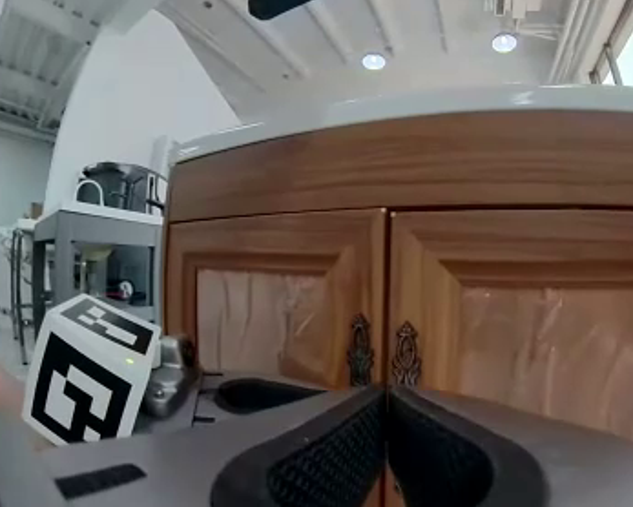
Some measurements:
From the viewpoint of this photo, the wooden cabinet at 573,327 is fourteen centimetres away.
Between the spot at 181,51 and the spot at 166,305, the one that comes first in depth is the spot at 166,305.
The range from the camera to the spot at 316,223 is twenty-four centimetres.
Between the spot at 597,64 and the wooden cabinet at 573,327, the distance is seven hundred seventeen centimetres.
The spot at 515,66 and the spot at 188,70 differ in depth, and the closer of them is the spot at 188,70.
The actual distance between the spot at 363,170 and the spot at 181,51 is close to five hundred eleven centimetres.
